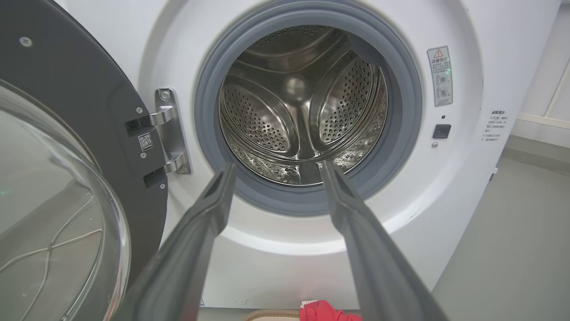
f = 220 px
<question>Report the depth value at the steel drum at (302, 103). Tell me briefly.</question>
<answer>About 69.4 cm from the camera.</answer>
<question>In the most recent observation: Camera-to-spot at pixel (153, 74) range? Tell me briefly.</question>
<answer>It's roughly 30.1 cm from the lens.</answer>
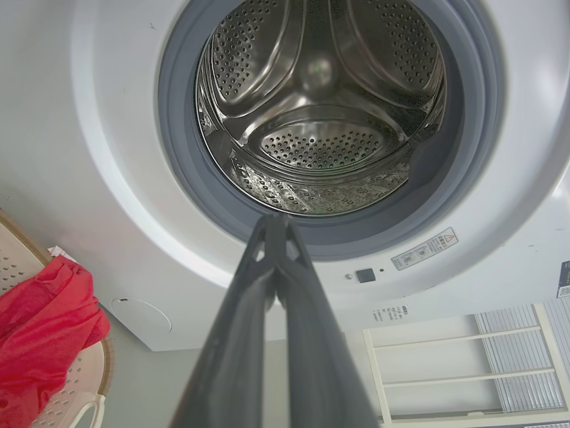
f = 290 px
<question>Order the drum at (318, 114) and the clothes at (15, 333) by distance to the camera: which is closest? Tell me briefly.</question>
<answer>Should be the clothes.</answer>
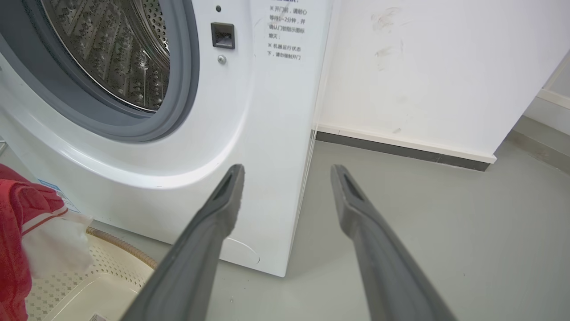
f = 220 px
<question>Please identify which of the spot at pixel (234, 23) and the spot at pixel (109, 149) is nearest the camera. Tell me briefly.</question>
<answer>The spot at pixel (234, 23) is nearer the lens.</answer>
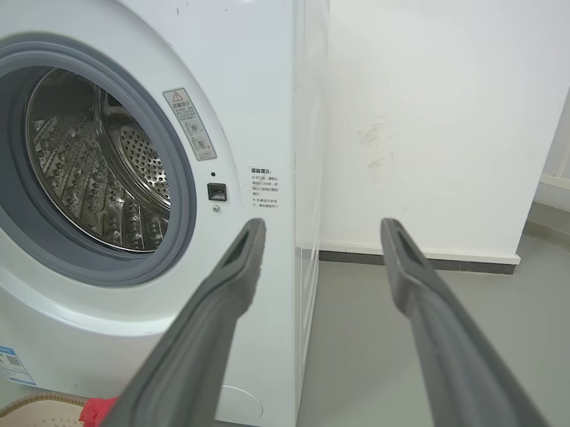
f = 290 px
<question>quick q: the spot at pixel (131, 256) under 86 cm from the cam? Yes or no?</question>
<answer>yes</answer>
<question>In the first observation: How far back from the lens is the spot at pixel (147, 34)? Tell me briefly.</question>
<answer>Roughly 26.6 cm from the viewpoint.</answer>
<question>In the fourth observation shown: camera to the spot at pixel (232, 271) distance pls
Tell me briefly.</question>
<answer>Around 8.7 cm.</answer>
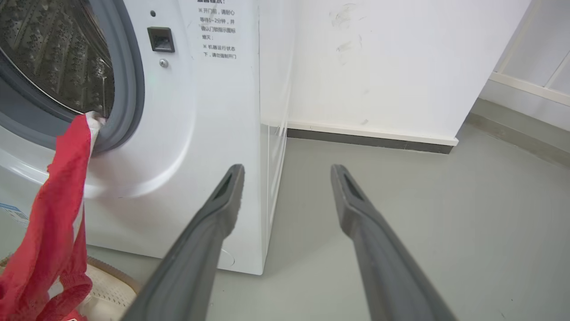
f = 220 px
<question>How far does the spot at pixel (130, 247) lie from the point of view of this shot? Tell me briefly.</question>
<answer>The depth is 46.9 cm.</answer>
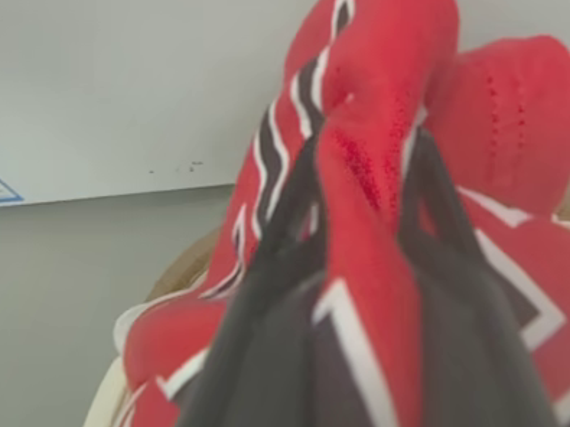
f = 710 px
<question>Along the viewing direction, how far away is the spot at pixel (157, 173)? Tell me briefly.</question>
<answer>Approximately 43.0 cm.</answer>
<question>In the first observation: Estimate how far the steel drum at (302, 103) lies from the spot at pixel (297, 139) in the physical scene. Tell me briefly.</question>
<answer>Straight line: 12.6 cm.</answer>
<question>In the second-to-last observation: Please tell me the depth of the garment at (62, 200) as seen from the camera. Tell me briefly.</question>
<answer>The camera is 23.8 cm from the garment at (62, 200).</answer>
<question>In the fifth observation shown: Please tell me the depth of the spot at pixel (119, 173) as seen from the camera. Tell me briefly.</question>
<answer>The camera is 34.4 cm from the spot at pixel (119, 173).</answer>
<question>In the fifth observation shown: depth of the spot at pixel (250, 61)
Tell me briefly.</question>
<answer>It's roughly 19.6 cm from the lens.</answer>
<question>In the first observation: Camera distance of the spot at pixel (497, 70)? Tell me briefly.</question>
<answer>It's roughly 27.1 cm from the lens.</answer>
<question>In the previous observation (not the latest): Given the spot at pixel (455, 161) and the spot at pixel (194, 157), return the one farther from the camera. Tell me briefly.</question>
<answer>The spot at pixel (455, 161) is further.</answer>
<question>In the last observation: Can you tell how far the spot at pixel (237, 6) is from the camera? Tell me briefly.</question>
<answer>Roughly 27.9 cm.</answer>
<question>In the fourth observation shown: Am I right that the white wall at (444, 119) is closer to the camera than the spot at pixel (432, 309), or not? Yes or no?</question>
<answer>no</answer>
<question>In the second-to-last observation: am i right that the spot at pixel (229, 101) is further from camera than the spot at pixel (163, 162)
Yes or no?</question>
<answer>no</answer>
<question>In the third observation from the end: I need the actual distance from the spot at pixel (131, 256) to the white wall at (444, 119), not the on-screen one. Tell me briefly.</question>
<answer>Best guess: 84.0 cm.</answer>
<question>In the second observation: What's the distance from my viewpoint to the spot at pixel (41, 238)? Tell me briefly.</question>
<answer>It's about 42.9 cm away.</answer>
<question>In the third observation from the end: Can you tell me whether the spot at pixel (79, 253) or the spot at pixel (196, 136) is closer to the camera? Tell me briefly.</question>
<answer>Looks like the spot at pixel (196, 136).</answer>
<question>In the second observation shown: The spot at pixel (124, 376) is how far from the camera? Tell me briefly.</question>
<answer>It's about 54.5 cm away.</answer>
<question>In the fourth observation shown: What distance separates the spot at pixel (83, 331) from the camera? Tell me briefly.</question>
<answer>Its depth is about 50.9 cm.</answer>
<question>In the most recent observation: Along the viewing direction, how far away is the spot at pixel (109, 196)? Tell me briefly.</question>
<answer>Somewhere near 49.2 cm.</answer>
